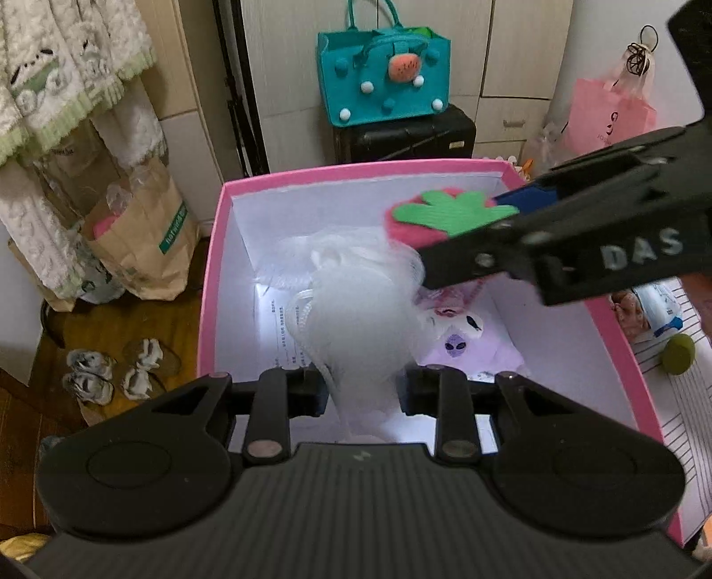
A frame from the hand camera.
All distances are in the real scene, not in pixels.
Between pixel (576, 138) and pixel (497, 369), the distance is 100.5 centimetres.
In this image, the depth of pixel (159, 67) is roughly 67.8 centimetres.
Looking through the camera, pixel (608, 350) is about 14.1 centimetres away.
Measured from the camera, pixel (497, 369) is 21.4 centimetres away.
